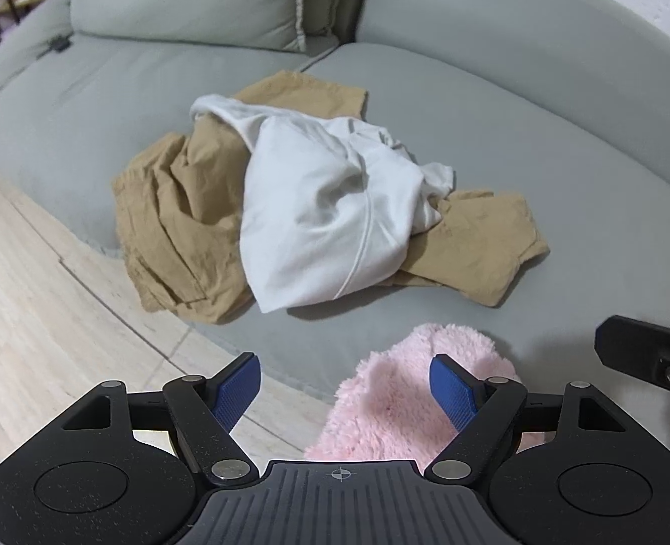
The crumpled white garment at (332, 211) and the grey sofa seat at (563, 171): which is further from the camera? grey sofa seat
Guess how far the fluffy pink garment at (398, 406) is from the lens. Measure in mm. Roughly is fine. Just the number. 218
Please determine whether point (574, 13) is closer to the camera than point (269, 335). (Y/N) N.
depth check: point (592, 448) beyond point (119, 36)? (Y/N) N.
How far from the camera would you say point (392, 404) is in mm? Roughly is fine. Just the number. 219
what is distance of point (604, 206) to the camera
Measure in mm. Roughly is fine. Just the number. 443
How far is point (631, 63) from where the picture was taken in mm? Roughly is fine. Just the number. 446
